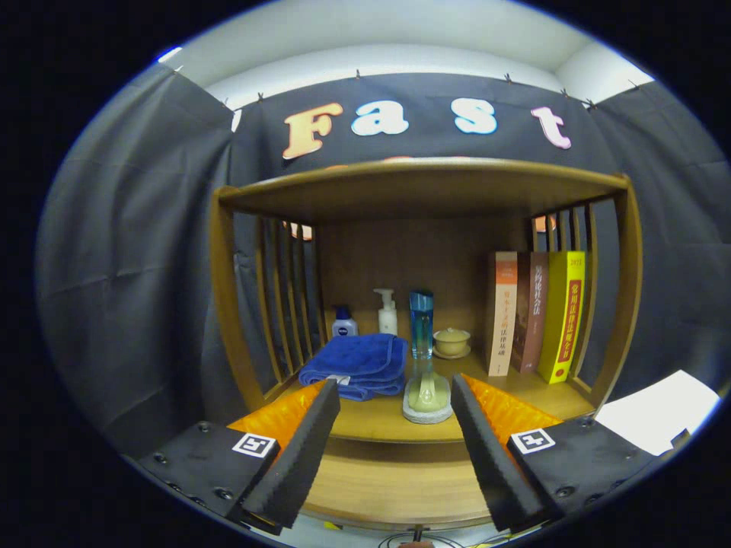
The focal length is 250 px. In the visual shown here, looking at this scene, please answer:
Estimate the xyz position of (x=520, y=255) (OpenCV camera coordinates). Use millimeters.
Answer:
(294, -44, 410)

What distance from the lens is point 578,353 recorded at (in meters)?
0.291

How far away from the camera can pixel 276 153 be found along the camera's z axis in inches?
40.98

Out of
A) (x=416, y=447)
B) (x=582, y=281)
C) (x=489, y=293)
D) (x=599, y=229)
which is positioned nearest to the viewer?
(x=416, y=447)

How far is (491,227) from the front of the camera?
1.792ft

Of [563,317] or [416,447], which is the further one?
[563,317]

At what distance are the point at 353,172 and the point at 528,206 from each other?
1.179ft

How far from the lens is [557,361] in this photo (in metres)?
0.313

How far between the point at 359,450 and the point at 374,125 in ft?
4.175

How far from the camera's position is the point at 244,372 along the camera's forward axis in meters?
0.325

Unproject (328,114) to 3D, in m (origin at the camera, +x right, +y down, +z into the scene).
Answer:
(-0.213, -0.928, 1.008)

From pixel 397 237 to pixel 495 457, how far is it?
1.886ft

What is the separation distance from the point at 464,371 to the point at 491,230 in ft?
1.262

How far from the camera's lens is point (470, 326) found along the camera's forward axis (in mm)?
569

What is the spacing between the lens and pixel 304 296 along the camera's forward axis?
55.2cm

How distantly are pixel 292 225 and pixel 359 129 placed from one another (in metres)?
0.770

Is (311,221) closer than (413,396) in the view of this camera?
No

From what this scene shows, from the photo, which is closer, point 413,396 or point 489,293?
point 413,396

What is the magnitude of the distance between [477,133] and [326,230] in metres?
0.862

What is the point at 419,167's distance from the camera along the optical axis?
10.34 inches

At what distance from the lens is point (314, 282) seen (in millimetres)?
623

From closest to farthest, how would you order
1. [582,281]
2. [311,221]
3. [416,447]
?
1. [416,447]
2. [582,281]
3. [311,221]

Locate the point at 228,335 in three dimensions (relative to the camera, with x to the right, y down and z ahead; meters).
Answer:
(-0.200, 0.098, 0.312)
